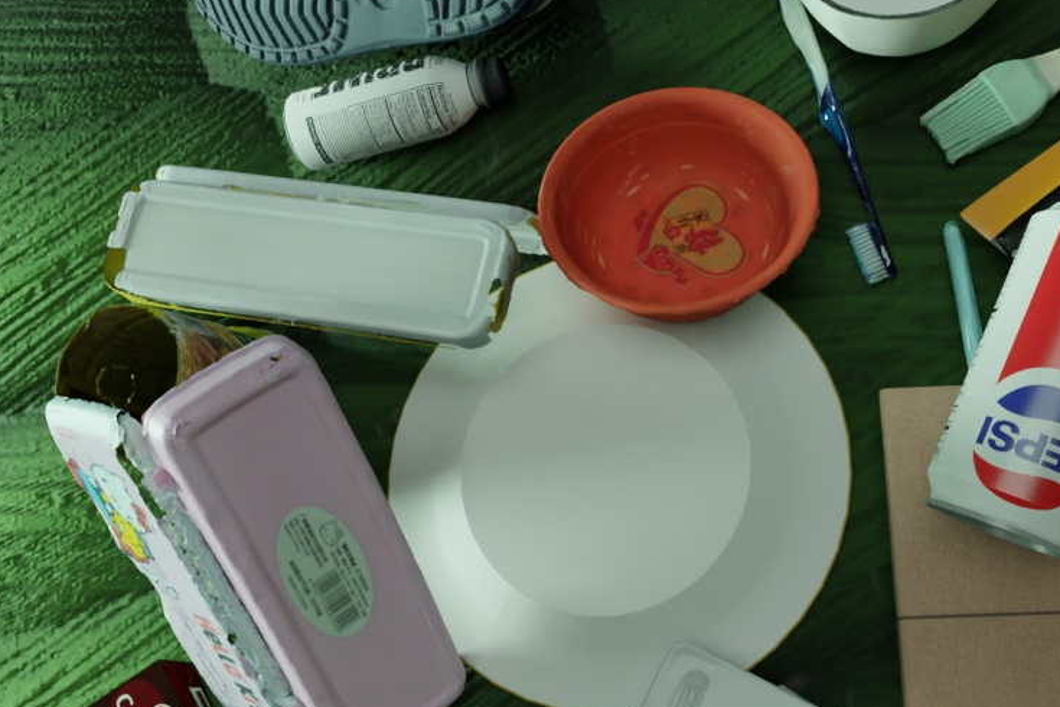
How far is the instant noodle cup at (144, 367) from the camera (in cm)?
64.3
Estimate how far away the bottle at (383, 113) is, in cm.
68.6
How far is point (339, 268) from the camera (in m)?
0.616
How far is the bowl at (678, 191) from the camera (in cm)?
62.7
